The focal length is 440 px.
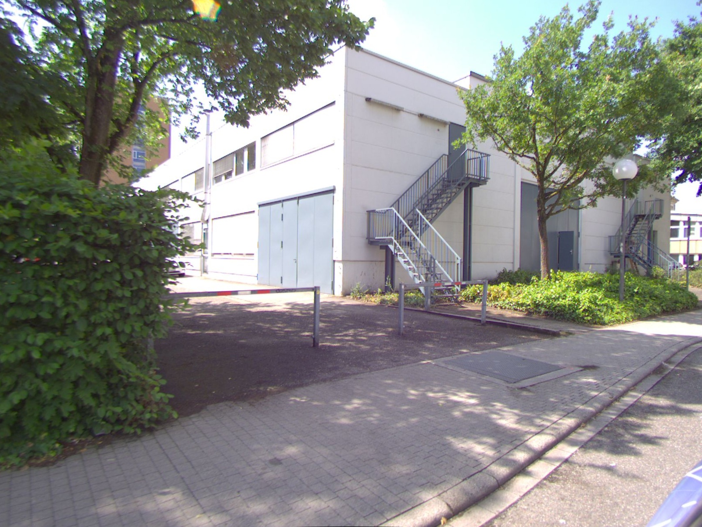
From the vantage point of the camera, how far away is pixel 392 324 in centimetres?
886

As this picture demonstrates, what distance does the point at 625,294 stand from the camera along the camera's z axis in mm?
11258

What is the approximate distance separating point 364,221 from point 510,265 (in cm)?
860

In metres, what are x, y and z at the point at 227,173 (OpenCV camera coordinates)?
(-6.99, -4.89, 24.53)

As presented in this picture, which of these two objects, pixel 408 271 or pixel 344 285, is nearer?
pixel 344 285

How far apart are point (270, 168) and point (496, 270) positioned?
1057cm

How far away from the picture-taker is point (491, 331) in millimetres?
8389

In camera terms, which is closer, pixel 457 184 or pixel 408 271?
pixel 408 271

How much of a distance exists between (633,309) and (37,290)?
1209 centimetres

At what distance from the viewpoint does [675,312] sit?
11914 mm

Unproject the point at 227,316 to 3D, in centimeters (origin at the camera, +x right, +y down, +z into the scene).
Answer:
(-260, 107, 921)

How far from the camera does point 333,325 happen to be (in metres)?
8.54

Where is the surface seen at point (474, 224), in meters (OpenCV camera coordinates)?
(5.18, -1.58, 18.14)

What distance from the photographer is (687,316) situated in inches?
433

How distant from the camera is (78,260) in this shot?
336cm

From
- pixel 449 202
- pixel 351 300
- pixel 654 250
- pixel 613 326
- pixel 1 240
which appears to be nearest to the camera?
pixel 1 240

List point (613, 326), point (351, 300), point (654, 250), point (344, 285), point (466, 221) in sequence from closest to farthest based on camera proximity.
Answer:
1. point (613, 326)
2. point (351, 300)
3. point (344, 285)
4. point (466, 221)
5. point (654, 250)

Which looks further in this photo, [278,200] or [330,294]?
[278,200]

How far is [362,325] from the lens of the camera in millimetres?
8703

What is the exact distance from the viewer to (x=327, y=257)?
47.5ft

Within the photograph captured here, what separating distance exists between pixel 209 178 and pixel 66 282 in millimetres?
22163

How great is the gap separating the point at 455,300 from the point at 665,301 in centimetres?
563

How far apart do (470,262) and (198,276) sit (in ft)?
53.0
